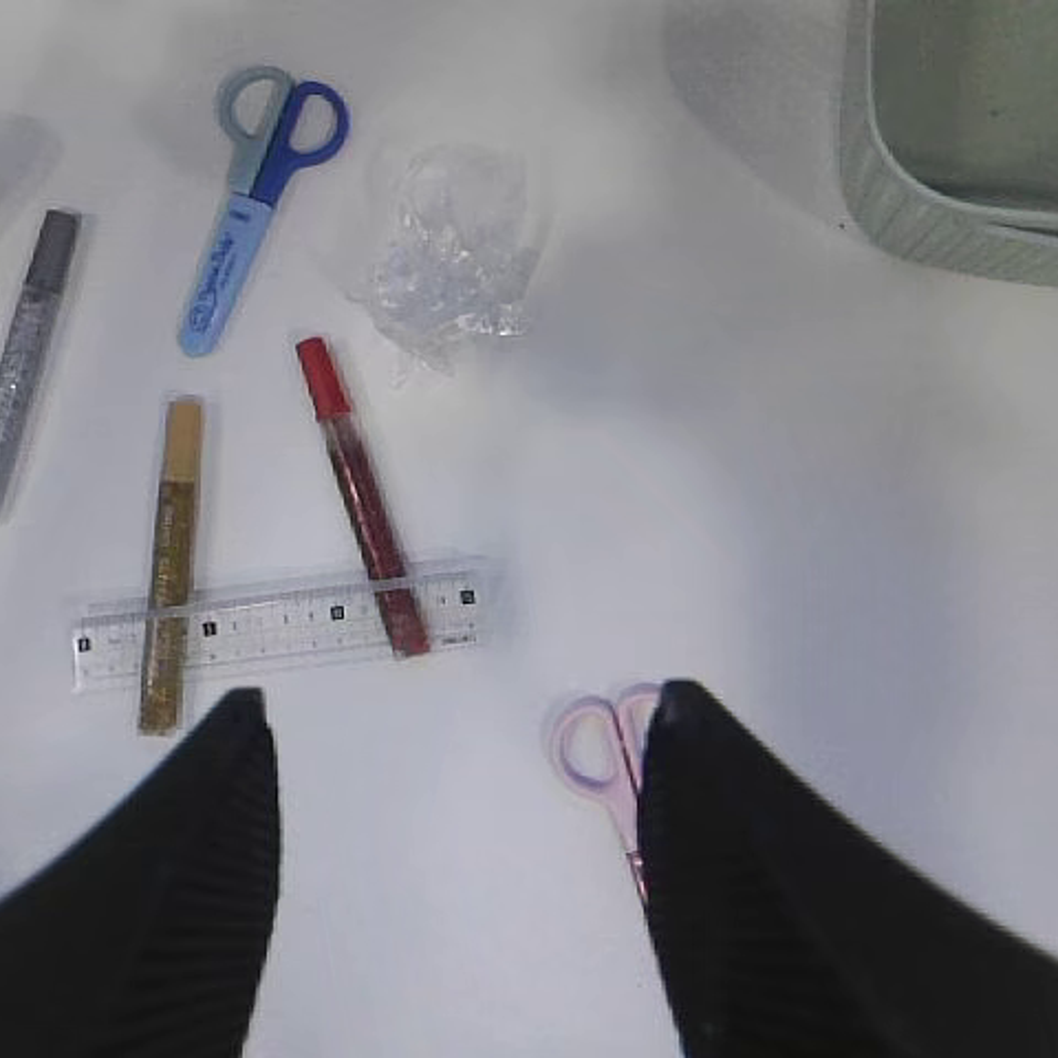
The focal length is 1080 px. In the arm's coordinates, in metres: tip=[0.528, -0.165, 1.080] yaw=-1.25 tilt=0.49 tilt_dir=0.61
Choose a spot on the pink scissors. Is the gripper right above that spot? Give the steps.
Pink scissors: at (602, 752)
Spot straight below the gripper: (556, 587)
Offset right in the image ≈ 0.016 m
Offset up in the image ≈ -0.060 m
Image right, in the arm's axes = (cos(yaw), sin(yaw)) = (cos(-1.25), sin(-1.25)) = (0.315, -0.949)
Image up, in the arm's axes = (-sin(yaw), cos(yaw)) = (0.949, 0.315)
Move = offset right · image right + offset up · image up = 0.016 · (0.315, -0.949) + (-0.060) · (0.949, 0.315) = (-0.052, -0.034) m
Target = tip + move = (0.528, -0.165) + (-0.052, -0.034) = (0.476, -0.199) m
Distance to move = √((-0.052)² + (-0.034)²) = 0.062 m
Lined up (within 0.02 m)? 0.062 ≥ 0.02, so no
